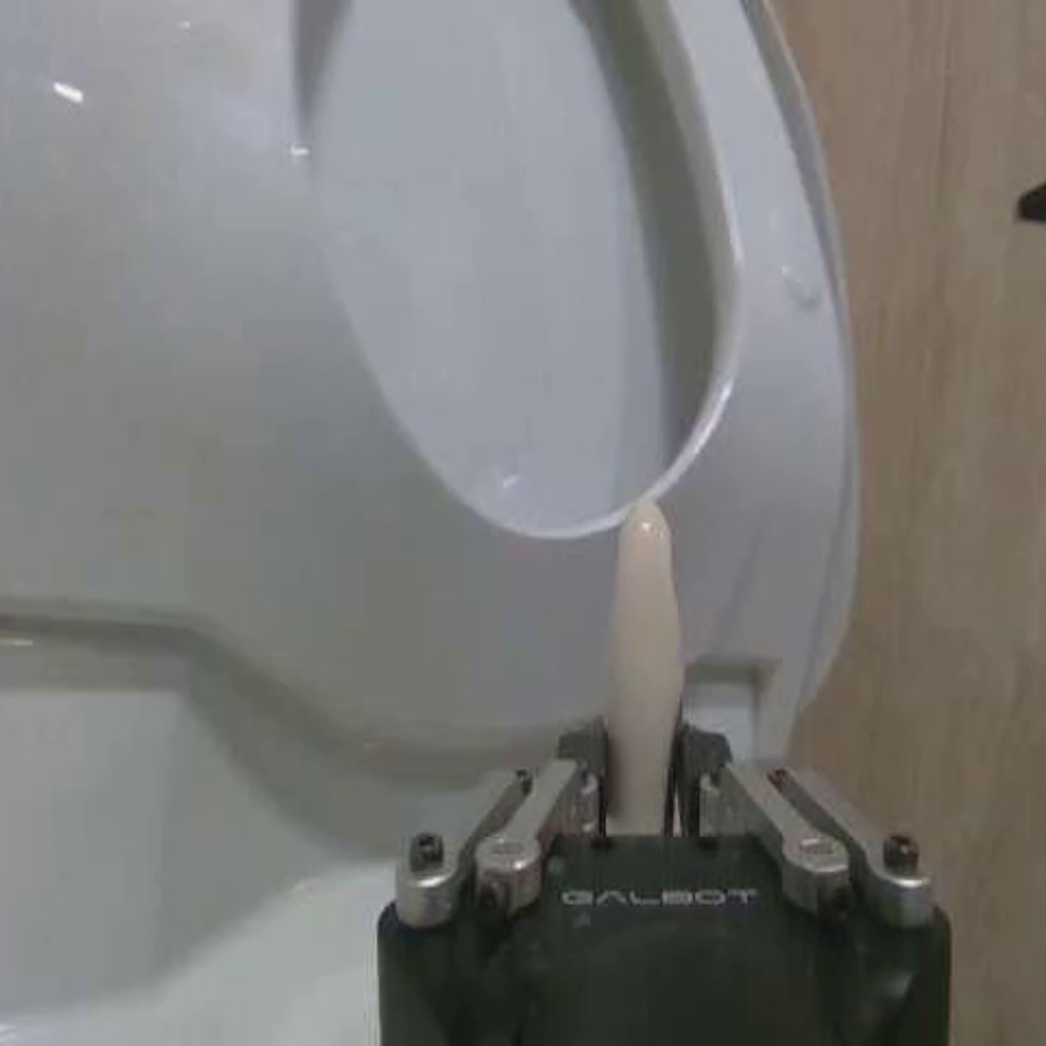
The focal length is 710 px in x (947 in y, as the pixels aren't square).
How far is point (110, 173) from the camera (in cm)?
16.4
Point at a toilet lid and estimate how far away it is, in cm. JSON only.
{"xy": [500, 240], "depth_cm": 33.3}
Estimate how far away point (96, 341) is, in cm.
16.7
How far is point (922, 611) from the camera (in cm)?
61.6
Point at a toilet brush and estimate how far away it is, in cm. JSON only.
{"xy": [641, 652], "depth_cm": 18.2}
